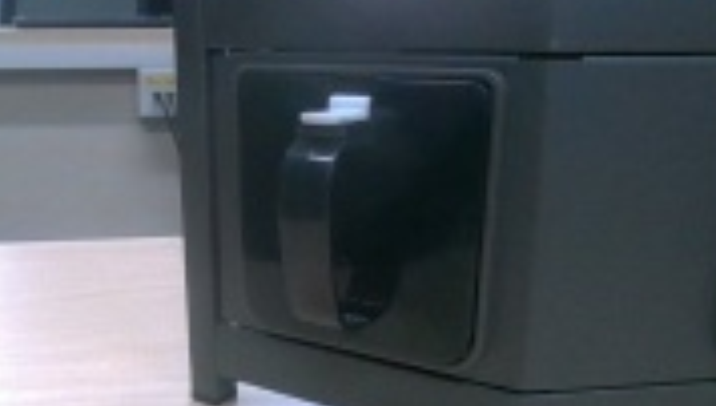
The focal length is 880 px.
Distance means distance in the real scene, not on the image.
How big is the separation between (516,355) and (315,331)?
6.2 centimetres

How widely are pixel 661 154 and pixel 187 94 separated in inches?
5.29

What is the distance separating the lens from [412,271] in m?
0.24

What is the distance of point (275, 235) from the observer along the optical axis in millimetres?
258

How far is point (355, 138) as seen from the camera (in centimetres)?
22.2

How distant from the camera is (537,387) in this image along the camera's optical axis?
23.0 cm

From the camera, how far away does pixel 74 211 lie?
5.110 feet

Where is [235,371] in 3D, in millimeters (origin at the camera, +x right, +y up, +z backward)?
(-40, -55, -277)

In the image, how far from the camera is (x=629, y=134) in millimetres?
223

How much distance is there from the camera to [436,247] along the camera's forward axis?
0.23m

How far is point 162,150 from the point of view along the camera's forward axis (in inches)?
62.29

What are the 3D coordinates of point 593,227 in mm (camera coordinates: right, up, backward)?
(58, -7, -225)

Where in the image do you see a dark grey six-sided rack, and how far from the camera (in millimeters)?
[645, 215], 229 millimeters

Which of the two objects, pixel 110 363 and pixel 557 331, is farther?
pixel 110 363

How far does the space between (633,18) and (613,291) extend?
6.7 cm

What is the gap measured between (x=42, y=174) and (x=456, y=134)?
1.43 m

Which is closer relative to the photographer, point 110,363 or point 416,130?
point 416,130
